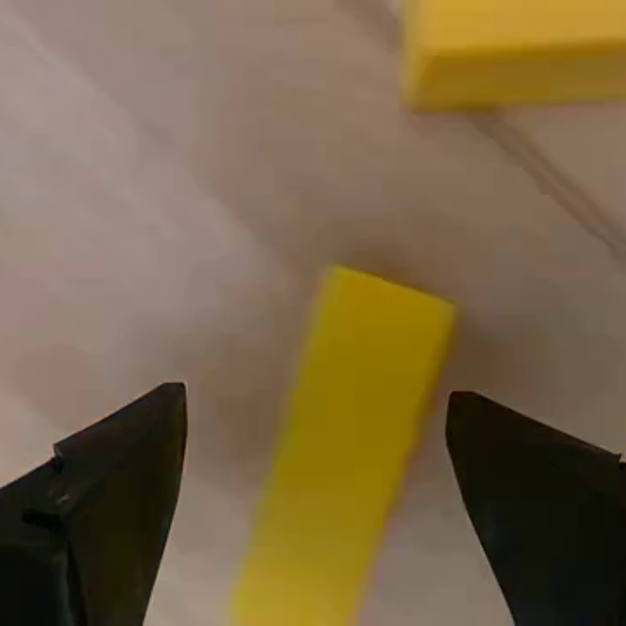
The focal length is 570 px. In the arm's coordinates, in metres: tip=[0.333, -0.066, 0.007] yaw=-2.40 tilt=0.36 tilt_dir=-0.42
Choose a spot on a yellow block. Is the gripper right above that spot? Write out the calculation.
Yellow block: at (350, 437)
Where the gripper would land: (327, 416)
Error right in the image: about 0.004 m
Error up in the image: about -0.003 m
Image right, in the arm's axes = (cos(yaw), sin(yaw)) = (cos(-2.40), sin(-2.40)) = (-0.737, -0.675)
Image up, in the arm's axes = (-sin(yaw), cos(yaw)) = (0.675, -0.737)
Move = error right * image right + error up * image up = 0.004 * (-0.737, -0.675) + (-0.003) * (0.675, -0.737) = (-0.005, 0.000) m
New position = tip + move = (0.333, -0.066) + (-0.005, 0.000) = (0.328, -0.066) m
Distance to move = sqrt((-0.005)^2 + 0.000^2) = 0.005 m
Lined up (within 0.02 m)? 0.005 < 0.02, so yes
